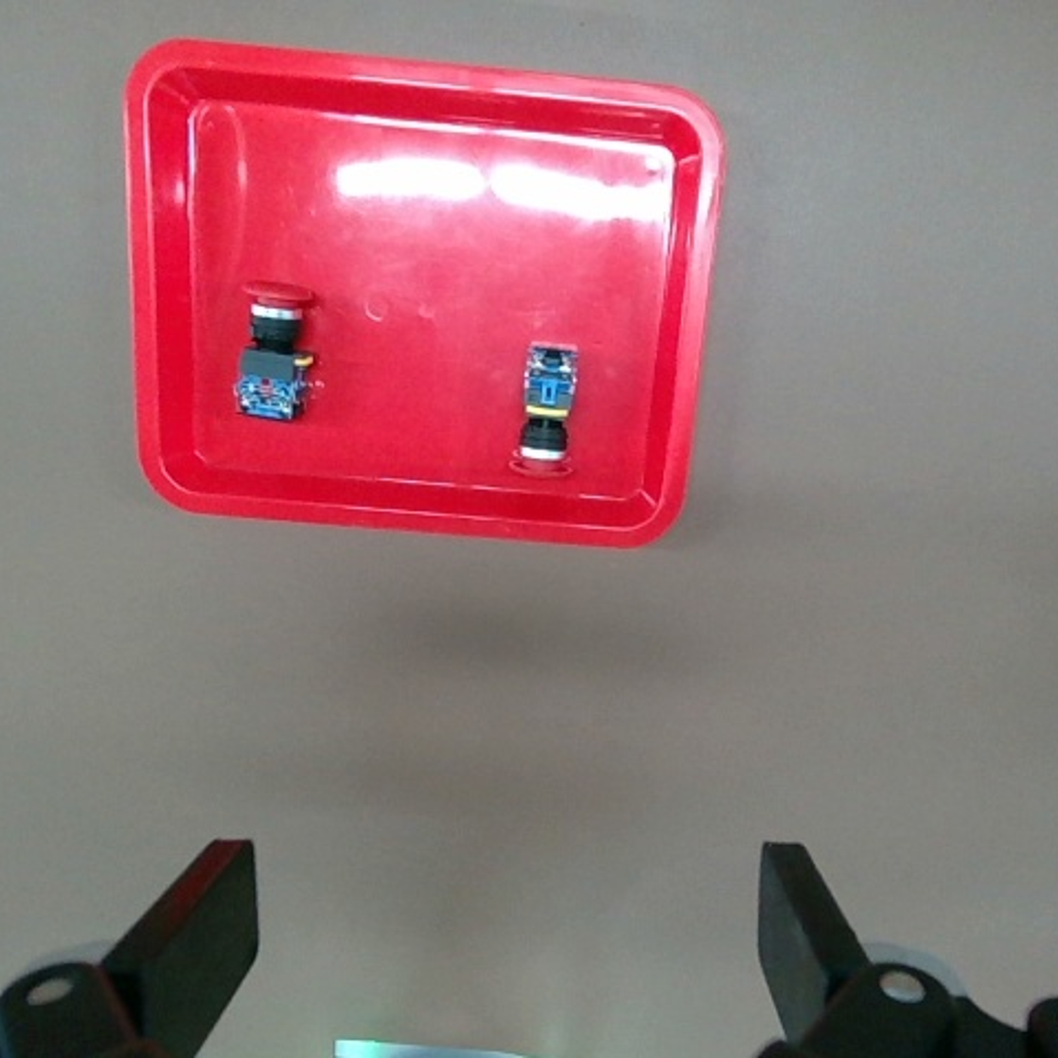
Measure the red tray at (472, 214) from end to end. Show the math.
Physical size: about 32.9 cm
Edge pixels: (133, 270), (704, 324)
Size in pixels = sqrt((704 - 133)^2 + (324 - 270)^2) = 574 px
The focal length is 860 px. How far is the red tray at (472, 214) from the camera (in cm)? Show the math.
Depth = focal length * physical size / size in pixels = 860 * 32.9 / 574 = 49.3 cm
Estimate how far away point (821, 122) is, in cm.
49.6
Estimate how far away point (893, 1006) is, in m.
0.100
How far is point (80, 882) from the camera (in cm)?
62.1
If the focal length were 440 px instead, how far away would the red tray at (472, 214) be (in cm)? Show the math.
Depth = focal length * physical size / size in pixels = 440 * 32.9 / 574 = 25.2 cm
